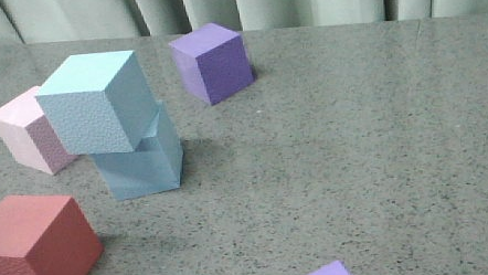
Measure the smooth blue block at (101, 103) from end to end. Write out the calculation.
True span ≈ 8.7 cm
Opposite edges: (42, 108), (154, 99)
Span in pixels = √((154 - 42)² + (108 - 99)²) = 112 px
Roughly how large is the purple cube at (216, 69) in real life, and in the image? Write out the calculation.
True span ≈ 7.9 cm
Opposite edges: (197, 30), (229, 95)
Span in pixels = √((229 - 197)² + (95 - 30)²) = 72 px
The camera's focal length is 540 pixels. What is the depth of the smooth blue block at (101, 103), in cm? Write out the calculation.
Depth = focal length · true span / span in pixels = 540 · 8.7 / 112 = 41.9 cm
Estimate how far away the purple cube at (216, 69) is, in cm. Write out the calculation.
Depth = focal length · true span / span in pixels = 540 · 7.9 / 72 = 59.2 cm
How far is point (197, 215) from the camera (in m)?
0.463
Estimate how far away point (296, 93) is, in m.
0.591
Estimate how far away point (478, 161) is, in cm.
45.8
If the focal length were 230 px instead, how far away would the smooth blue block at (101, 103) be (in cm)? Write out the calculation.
Depth = focal length · true span / span in pixels = 230 · 8.7 / 112 = 17.9 cm
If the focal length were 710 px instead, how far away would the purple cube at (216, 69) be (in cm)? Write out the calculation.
Depth = focal length · true span / span in pixels = 710 · 7.9 / 72 = 77.9 cm
